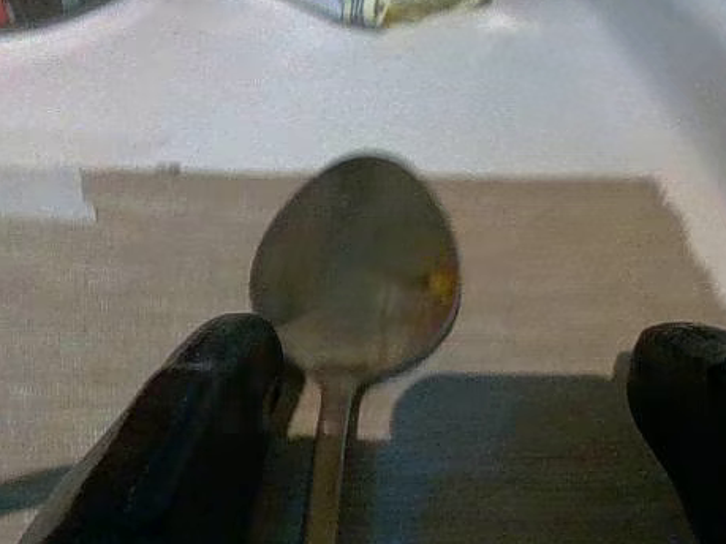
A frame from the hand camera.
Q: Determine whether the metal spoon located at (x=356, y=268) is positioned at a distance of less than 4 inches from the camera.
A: No.
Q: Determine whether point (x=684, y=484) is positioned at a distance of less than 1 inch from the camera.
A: No.
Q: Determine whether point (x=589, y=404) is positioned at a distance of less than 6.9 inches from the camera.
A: Yes.
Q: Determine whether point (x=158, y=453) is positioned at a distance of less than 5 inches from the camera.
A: Yes.
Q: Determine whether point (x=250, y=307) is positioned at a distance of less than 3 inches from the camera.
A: No.
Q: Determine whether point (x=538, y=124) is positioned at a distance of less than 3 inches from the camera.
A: No.
